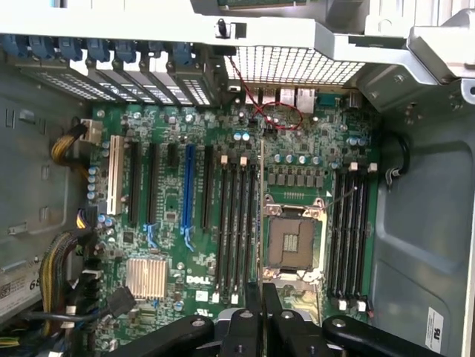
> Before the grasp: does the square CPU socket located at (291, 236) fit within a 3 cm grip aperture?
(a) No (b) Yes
a
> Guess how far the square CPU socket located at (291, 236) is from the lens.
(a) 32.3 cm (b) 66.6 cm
a
